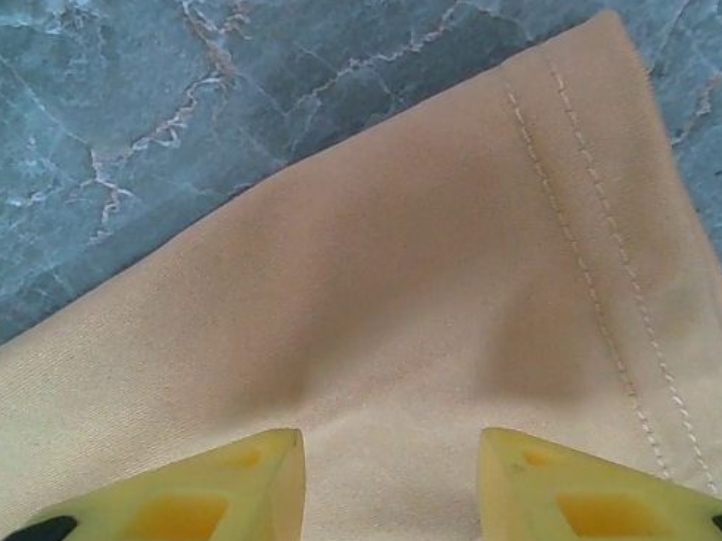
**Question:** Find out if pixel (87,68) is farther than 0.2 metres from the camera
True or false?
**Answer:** False

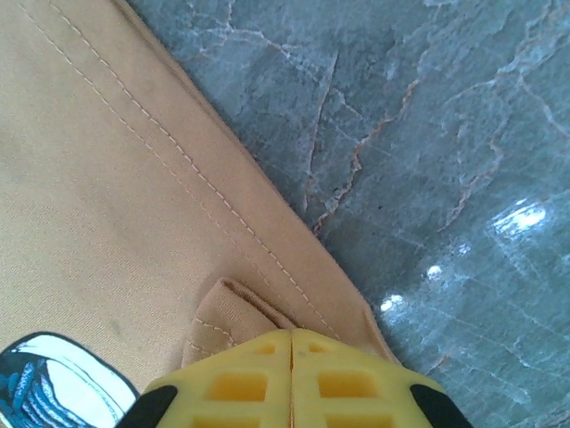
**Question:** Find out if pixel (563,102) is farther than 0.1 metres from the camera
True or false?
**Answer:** False

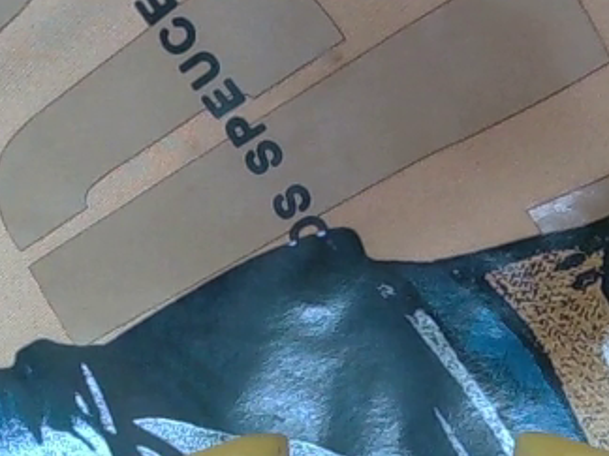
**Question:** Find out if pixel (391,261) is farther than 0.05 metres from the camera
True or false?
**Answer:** True

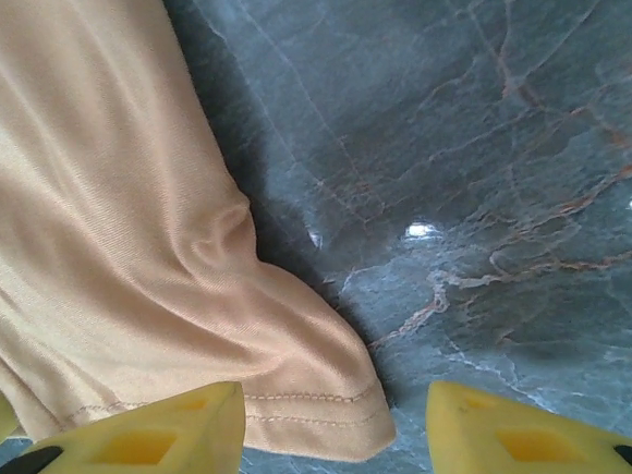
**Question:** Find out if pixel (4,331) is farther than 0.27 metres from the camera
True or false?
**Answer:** False

